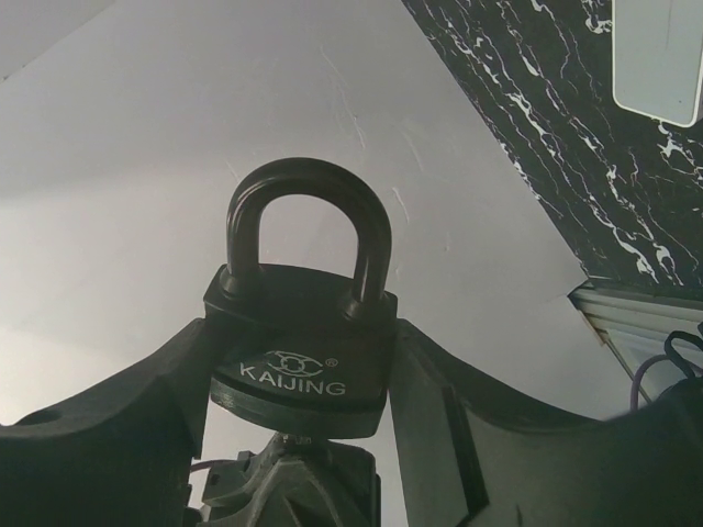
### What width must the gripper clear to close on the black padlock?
5.6 centimetres

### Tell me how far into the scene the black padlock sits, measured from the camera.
13.2 centimetres

